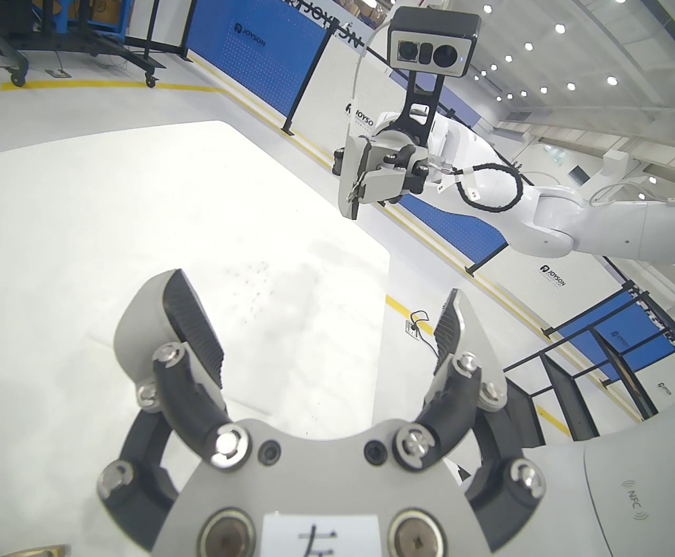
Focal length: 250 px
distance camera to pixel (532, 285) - 3.21 m.
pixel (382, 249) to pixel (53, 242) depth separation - 0.49 m.
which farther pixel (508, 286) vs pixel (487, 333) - Pixel (508, 286).
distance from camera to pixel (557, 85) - 4.12 m.
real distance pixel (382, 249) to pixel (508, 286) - 3.47 m.
